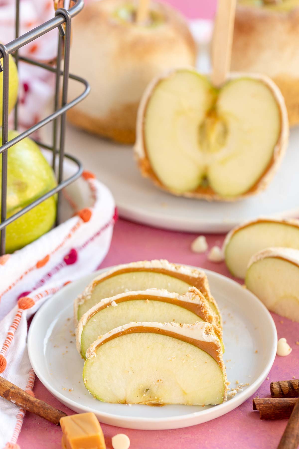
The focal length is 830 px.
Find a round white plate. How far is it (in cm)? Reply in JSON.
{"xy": [237, 358], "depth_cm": 46.1}
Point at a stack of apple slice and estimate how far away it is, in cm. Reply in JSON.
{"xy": [151, 336], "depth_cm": 42.2}
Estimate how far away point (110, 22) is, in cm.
65.6
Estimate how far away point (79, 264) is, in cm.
53.5
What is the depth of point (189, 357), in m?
0.419
